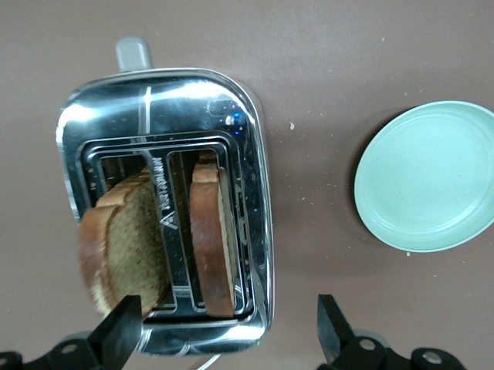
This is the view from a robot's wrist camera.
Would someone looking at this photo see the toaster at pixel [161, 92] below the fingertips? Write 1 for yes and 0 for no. 0.
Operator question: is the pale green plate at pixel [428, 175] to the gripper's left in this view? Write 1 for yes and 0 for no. 0
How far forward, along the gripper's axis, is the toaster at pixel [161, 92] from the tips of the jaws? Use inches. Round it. 2 inches.
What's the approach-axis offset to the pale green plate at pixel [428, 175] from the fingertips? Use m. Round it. 0.23 metres.
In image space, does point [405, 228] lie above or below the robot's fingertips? Above.
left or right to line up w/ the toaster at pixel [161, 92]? Left.
